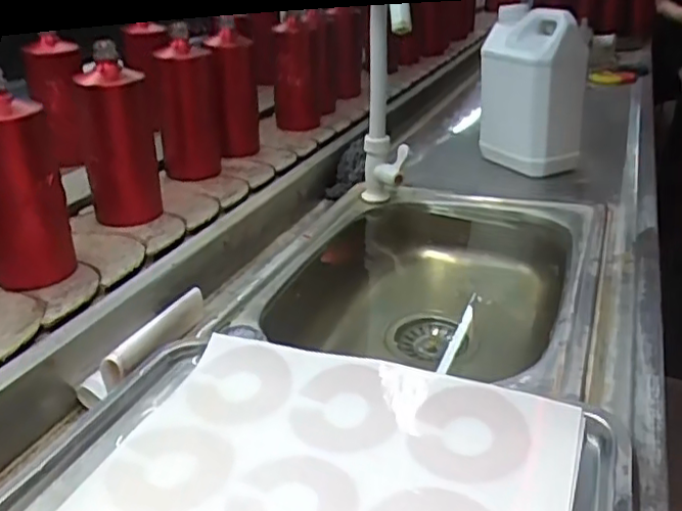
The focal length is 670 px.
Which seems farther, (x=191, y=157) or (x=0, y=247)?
(x=191, y=157)

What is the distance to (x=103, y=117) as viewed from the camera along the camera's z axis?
0.78 metres

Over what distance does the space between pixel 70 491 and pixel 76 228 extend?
0.49 metres

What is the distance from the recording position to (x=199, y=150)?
1.00 meters

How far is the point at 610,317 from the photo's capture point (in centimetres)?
61.9

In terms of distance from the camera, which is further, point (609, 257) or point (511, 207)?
point (511, 207)

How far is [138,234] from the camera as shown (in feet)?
2.67

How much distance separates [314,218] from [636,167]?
0.50m

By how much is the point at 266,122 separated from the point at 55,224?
576 millimetres

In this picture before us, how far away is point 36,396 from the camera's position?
56.3 centimetres

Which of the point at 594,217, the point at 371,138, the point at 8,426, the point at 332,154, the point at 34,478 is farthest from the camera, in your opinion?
the point at 332,154

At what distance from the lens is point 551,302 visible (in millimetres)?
797

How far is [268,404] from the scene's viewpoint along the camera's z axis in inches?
20.86

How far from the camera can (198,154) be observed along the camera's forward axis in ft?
3.29

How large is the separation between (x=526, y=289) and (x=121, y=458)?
1.677 ft

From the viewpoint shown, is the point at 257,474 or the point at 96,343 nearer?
the point at 257,474

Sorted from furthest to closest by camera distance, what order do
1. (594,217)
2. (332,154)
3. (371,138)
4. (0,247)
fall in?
(332,154), (371,138), (594,217), (0,247)

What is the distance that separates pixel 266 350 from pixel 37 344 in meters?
0.20

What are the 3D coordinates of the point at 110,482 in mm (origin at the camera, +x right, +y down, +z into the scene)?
(-158, 156, 460)

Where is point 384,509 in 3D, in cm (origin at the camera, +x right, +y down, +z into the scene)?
(2.8, 16.3, 42.8)

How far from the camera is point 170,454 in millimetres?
483

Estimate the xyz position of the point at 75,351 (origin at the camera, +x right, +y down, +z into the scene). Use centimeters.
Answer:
(-23.3, 8.4, 58.6)

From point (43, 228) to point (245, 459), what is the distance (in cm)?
35.5
